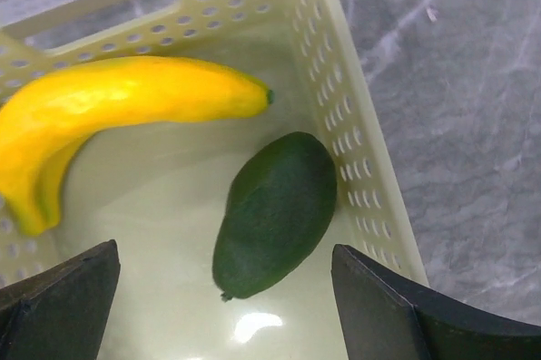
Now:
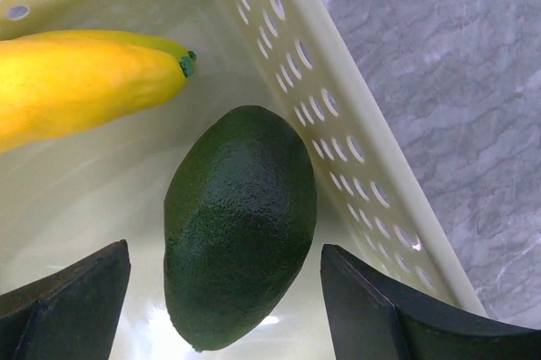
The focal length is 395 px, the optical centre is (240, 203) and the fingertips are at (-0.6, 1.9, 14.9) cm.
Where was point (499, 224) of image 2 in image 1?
[467, 264]
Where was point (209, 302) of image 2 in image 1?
[248, 252]
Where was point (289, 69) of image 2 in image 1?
[335, 114]
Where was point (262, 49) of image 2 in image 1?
[320, 99]
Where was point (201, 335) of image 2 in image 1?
[234, 282]
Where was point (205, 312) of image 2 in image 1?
[242, 261]
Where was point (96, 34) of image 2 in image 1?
[217, 65]
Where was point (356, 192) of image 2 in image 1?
[363, 206]
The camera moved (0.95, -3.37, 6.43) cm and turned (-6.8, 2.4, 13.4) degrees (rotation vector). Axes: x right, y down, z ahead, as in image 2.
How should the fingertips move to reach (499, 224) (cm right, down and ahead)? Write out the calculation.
In image 1: (467, 264)
Lens distortion: small
Corrected for the turn = (467, 264) rotated by (6.8, -2.4, -13.4) degrees = (447, 165)
Disparity in y = 165 - 224 = -59 px
Pixels from centre = 165 - 203 = -38 px
Depth = (focal length * move down - pixels from centre * move ahead) / disparity = (395 * (-3.37) - (-38) * 6.43) / (-59) = (-1331.15 - (-244.34)) / (-59) = -1086.81 / (-59) = 18.4 cm
Right of the camera ≈ 12.2 cm
Down from the camera ≈ 1.0 cm
Offset = (right, down, depth) - fingertips = (12.2, 1.0, 18.4) - (-0.6, 1.9, 14.9) = (12.8, -0.9, 3.5) cm
Would the fingertips close on that exact spot? no
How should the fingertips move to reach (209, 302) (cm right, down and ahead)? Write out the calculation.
In image 1: (248, 252)
Lens distortion: small
Corrected for the turn = (248, 252) rotated by (6.8, -2.4, -13.4) degrees = (237, 204)
Disparity in y = 204 - 302 = -98 px
Pixels from centre = 204 - 203 = 1 px
Depth = (focal length * move down - pixels from centre * move ahead) / disparity = (395 * (-3.37) - 1 * 6.43) / (-98) = (-1331.15 - 6.43) / (-98) = -1337.58 / (-98) = 13.6 cm
Right of the camera = (x - centre x) * depth / focal length = (209 - 240) * 13.6 / 395 = -1.1 cm
Down from the camera = (y - centre y) * depth / focal length = (302 - 203) * 13.6 / 395 = 3.4 cm
Offset = (right, down, depth) - fingertips = (-1.1, 3.4, 13.6) - (-0.6, 1.9, 14.9) = (-0.5, 1.5, -1.3) cm
Would the fingertips close on that exact spot? yes
